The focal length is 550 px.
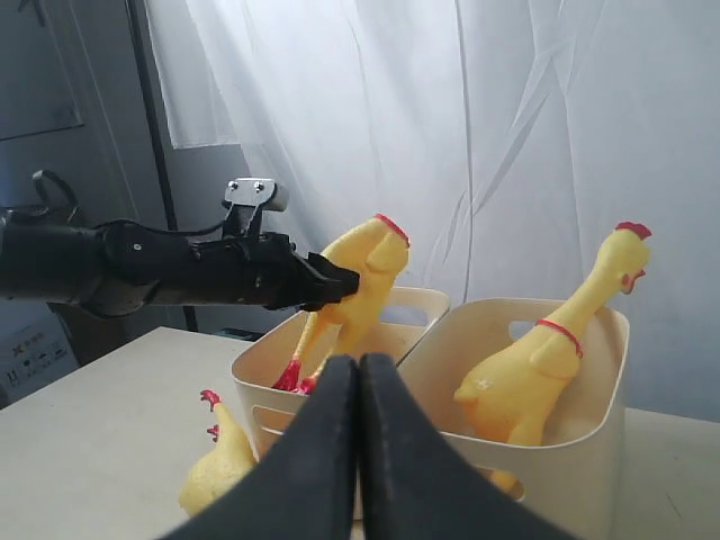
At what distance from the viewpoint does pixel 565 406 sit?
613mm

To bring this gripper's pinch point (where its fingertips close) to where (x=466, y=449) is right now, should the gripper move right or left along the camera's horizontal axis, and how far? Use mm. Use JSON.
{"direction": "right", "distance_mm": 80}

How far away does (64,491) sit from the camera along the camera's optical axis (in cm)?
67.9

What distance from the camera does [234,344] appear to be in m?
1.00

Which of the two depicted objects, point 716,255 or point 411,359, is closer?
point 411,359

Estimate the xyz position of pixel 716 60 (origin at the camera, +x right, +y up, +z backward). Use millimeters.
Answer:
(377, 196, -587)

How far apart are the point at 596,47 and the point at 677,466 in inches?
18.13

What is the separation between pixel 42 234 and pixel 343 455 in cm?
33.5

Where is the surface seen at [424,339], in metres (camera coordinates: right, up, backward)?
(0.068, -0.095, -0.566)

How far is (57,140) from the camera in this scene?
1.97m

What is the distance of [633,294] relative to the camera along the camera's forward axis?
0.72 metres

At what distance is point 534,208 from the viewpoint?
0.76 meters

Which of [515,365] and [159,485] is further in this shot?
[159,485]

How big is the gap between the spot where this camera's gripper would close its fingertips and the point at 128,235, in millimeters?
307

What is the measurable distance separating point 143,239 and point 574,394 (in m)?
0.47

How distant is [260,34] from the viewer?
0.96m

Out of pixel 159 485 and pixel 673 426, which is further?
pixel 159 485

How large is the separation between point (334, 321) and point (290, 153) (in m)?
0.53

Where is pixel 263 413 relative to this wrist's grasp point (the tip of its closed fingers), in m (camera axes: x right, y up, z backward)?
(-0.091, -0.132, -0.424)

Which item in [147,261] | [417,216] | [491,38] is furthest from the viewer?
[417,216]

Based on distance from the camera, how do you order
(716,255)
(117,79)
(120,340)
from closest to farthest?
1. (716,255)
2. (117,79)
3. (120,340)

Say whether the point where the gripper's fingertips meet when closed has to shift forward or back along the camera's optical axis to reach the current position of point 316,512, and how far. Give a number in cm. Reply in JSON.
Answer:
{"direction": "back", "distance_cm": 5.7}

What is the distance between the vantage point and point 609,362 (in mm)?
565

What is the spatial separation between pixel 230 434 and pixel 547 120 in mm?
534

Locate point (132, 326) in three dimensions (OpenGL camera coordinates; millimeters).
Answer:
(-839, -300, -2075)

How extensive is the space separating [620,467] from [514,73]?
18.62 inches

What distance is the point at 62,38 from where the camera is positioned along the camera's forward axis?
1.75m
